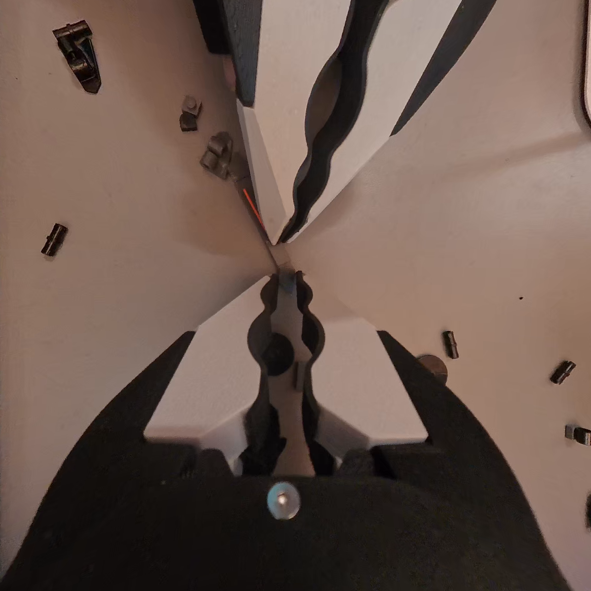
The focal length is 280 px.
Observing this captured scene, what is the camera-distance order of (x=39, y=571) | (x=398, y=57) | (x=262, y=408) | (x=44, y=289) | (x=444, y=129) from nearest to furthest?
(x=39, y=571) → (x=262, y=408) → (x=398, y=57) → (x=44, y=289) → (x=444, y=129)

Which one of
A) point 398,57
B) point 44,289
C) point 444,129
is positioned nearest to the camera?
point 398,57

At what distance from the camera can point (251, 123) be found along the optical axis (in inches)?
3.79

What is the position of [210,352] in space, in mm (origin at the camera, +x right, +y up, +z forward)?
(-26, -17, 84)

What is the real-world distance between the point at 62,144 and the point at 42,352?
4.08 inches

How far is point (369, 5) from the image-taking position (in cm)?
9.0

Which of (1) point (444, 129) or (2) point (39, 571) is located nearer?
(2) point (39, 571)

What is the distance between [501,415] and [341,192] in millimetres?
167

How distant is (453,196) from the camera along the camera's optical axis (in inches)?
6.81

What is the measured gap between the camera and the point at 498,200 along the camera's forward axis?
17.8 cm

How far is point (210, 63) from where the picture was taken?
0.495 feet

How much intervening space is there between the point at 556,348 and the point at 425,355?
8.9 centimetres

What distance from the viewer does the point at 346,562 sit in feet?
0.137

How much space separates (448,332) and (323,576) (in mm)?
154

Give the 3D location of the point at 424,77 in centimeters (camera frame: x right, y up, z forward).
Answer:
(4.6, 7.7, 10.5)

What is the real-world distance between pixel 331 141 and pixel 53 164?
0.445 feet

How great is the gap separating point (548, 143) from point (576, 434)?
0.180 m

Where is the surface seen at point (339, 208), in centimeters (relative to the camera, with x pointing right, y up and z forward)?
(2.4, 4.9, 16.2)

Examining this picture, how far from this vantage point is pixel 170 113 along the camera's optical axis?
148 mm

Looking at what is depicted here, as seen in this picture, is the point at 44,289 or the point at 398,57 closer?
the point at 398,57

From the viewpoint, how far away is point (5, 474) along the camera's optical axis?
0.438 ft

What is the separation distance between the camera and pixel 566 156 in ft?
0.606

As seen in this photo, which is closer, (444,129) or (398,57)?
(398,57)
